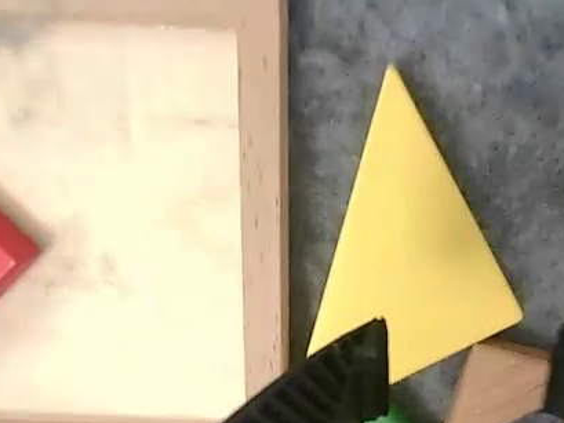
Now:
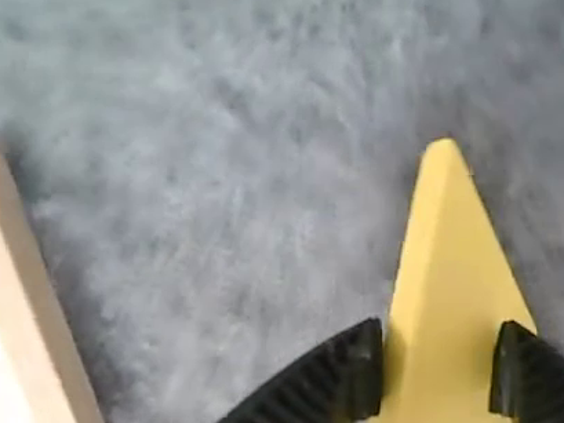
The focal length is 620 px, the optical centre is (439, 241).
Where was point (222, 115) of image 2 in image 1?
[490, 13]
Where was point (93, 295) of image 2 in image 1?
[316, 150]
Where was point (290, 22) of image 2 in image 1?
out of view
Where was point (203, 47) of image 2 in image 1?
out of view
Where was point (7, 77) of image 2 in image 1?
out of view
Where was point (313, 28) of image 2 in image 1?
out of view
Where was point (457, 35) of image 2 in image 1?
out of view
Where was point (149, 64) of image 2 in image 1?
out of view
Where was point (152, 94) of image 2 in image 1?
out of view
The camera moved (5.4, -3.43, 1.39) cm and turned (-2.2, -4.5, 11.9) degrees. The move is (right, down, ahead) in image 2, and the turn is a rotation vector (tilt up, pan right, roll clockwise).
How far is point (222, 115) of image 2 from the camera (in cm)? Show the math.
Same point in image 1: (490, 13)
Lens distortion: small
Without the rotation = (490, 13) rotated by (2.2, 4.5, -11.9) degrees = (488, -27)
Disparity in x = 488 - 222 = 266 px
Pixels from centre = 488 - 439 = 49 px
Depth = (focal length * move right - pixels from centre * move ahead) / disparity = (620 * 5.4 - 49 * 1.39) / 266 = (3348 - 68.11) / 266 = 3279.89 / 266 = 12.3 cm
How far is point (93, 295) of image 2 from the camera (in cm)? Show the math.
Same point in image 1: (316, 150)
Lens distortion: small
Without the rotation = (316, 150) rotated by (2.2, 4.5, -11.9) degrees = (347, 149)
Disparity in x = 347 - 93 = 254 px
Pixels from centre = 347 - 439 = -92 px
Depth = (focal length * move right - pixels from centre * move ahead) / disparity = (620 * 5.4 - (-92) * 1.39) / 254 = (3348 - (-127.88)) / 254 = 3475.88 / 254 = 13.7 cm
